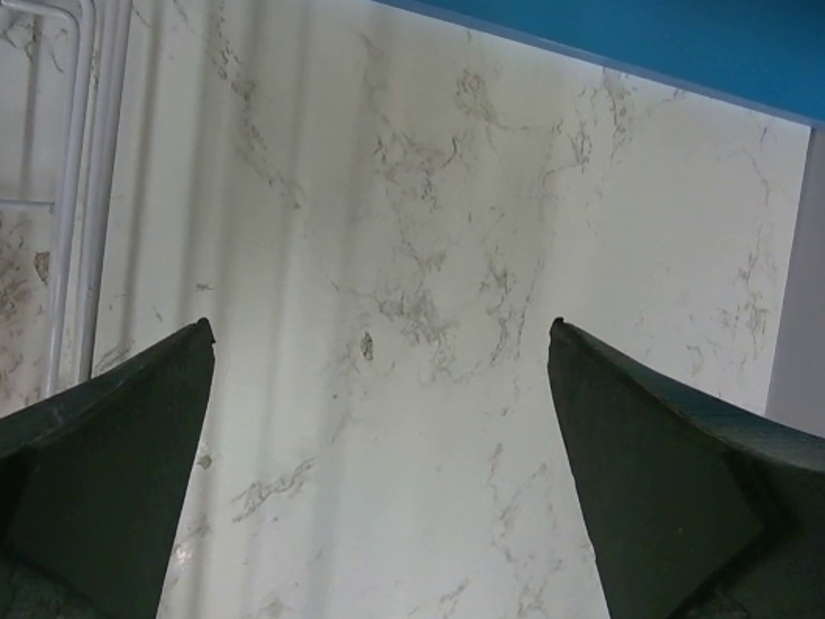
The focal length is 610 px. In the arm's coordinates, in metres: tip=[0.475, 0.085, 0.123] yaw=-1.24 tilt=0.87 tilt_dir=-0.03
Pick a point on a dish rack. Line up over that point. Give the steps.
Dish rack: pixel (95, 25)
Spot straight below the gripper: (276, 289)
Gap right in the picture ≈ -0.064 m
Gap up in the picture ≈ 0.097 m
Picture right, in the arm's axes = (cos(yaw), sin(yaw)) = (cos(-1.24), sin(-1.24)) = (0.325, -0.946)
Picture up, in the arm's axes = (-sin(yaw), cos(yaw)) = (0.946, 0.325)
Move = gap right × picture right + gap up × picture up = -0.064 × (0.325, -0.946) + 0.097 × (0.946, 0.325) = (0.071, 0.092) m
New position = tip + move = (0.475, 0.085) + (0.071, 0.092) = (0.546, 0.177) m
Length of the move = √(0.071² + 0.092²) = 0.116 m
Lined up before moving (within 0.02 m)? 0.116 ≥ 0.02, so no
